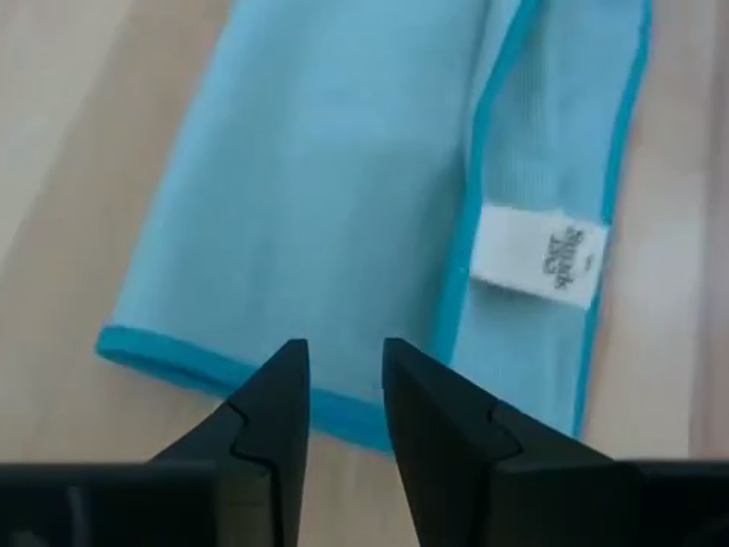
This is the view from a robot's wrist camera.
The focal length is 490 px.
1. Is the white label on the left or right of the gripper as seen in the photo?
right
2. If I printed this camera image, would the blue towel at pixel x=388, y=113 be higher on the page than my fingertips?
yes
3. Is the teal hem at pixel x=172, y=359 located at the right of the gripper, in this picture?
no
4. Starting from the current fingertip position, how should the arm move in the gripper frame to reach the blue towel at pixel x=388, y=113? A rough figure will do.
right 20 millimetres, then up 51 millimetres, then forward 88 millimetres
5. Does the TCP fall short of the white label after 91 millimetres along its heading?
no
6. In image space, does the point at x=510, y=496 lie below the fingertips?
yes
